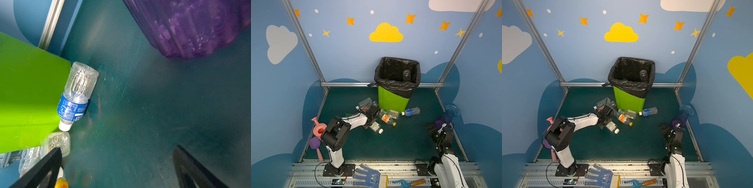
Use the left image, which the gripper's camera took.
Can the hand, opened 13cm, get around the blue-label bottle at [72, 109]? yes
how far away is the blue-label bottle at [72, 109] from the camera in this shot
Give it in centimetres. 25.2cm
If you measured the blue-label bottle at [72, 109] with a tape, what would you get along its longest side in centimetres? 16.5cm
